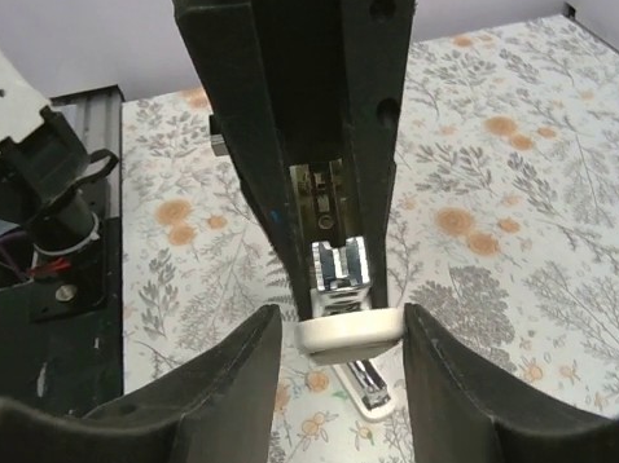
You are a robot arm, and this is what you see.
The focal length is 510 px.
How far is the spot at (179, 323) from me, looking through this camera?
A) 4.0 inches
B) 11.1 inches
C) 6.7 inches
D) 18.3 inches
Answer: D
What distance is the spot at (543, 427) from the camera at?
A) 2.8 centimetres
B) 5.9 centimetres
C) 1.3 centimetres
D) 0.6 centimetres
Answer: B
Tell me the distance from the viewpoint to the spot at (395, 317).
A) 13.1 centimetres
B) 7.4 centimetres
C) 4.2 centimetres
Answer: A
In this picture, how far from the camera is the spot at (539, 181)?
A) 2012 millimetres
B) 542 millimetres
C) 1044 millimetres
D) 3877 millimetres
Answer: B
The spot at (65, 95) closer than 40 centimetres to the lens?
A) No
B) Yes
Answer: A
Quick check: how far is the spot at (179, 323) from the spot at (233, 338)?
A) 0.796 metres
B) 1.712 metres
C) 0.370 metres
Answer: C
